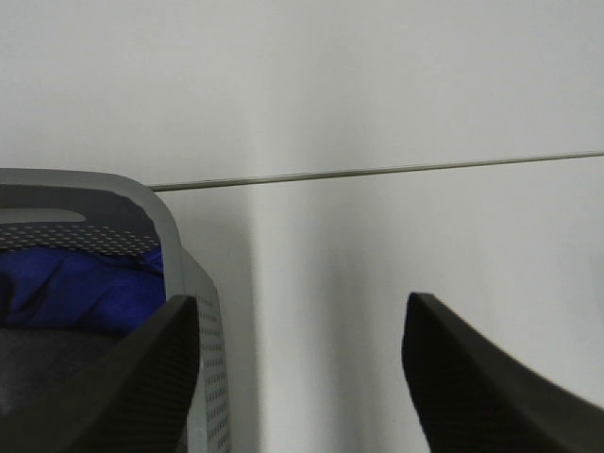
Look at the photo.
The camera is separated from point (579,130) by 46.0 centimetres.
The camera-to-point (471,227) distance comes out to 43.5 centimetres.
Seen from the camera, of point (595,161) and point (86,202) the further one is point (595,161).
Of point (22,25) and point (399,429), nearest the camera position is point (399,429).
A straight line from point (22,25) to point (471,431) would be 59.8 centimetres long.
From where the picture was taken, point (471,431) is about 8.2 centimetres away.
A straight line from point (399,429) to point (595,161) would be 31.0 centimetres long.
